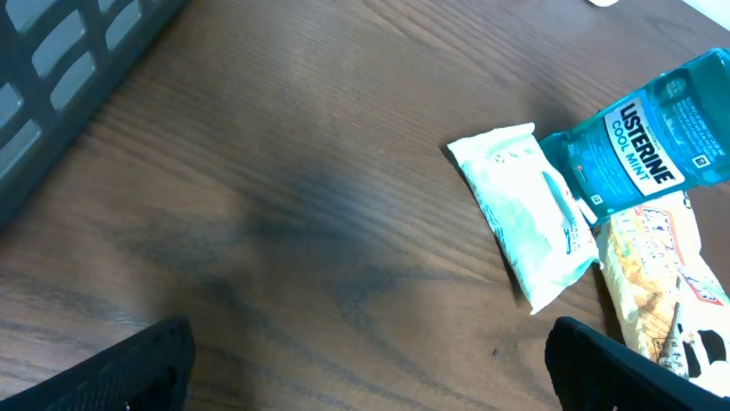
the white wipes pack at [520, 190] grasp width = 56 millimeters
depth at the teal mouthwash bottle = 222 millimeters
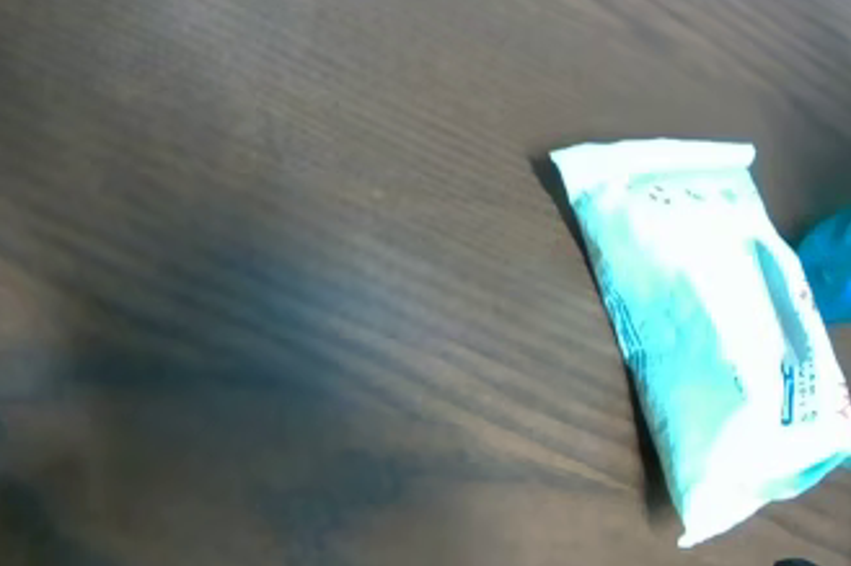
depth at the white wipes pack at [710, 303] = 238 millimeters
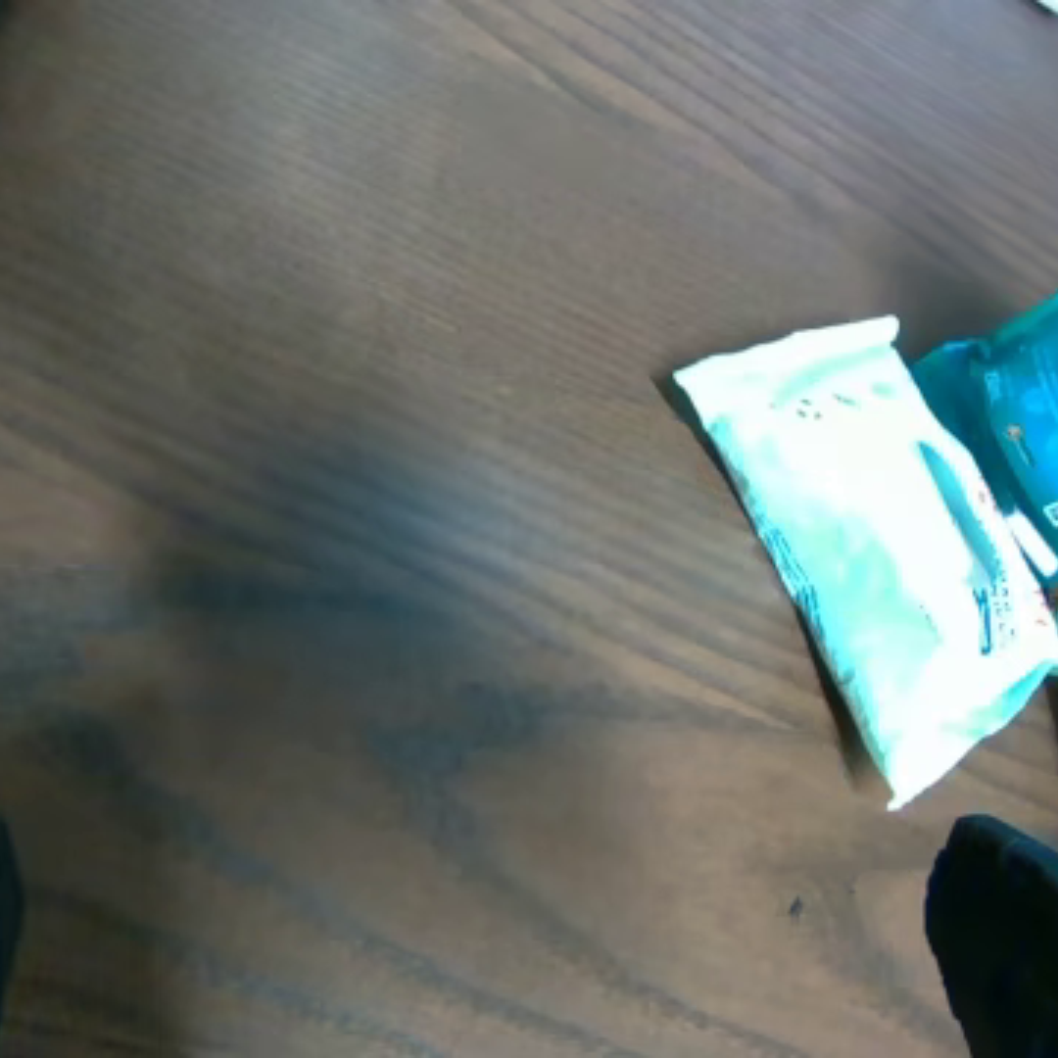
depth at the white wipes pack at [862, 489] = 241 millimeters
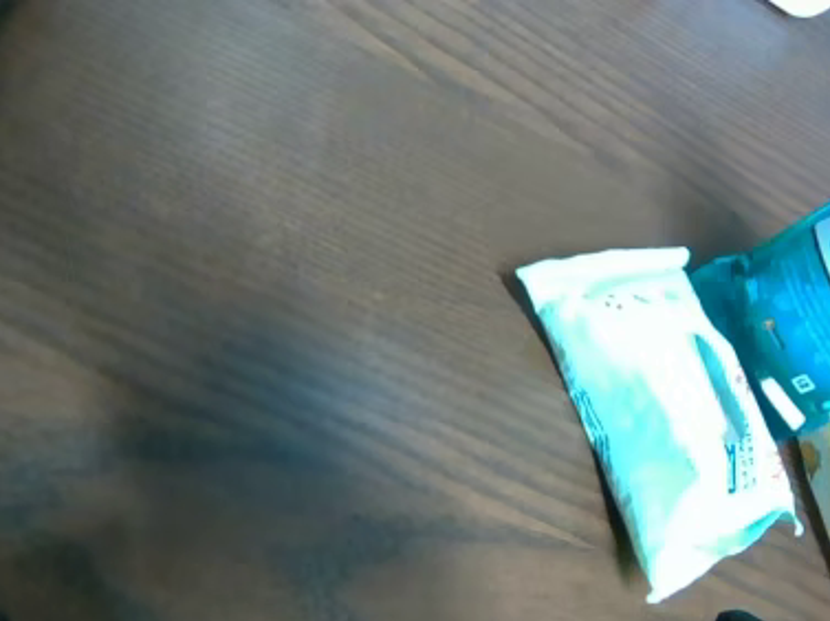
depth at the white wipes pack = 240 millimeters
